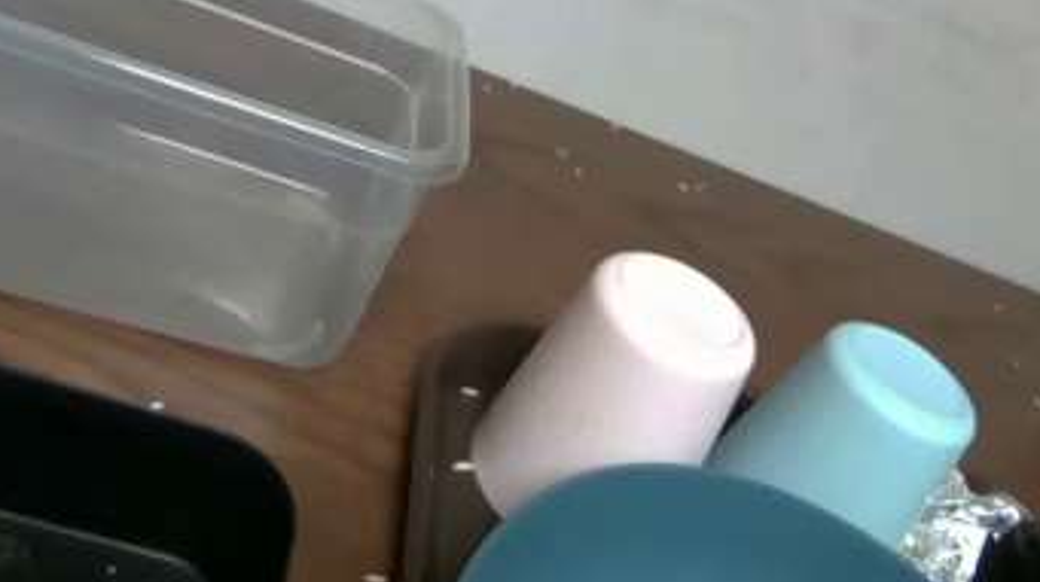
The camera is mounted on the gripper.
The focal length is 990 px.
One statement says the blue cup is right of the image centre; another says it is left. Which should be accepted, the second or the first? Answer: The first.
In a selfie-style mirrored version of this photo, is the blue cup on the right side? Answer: No.
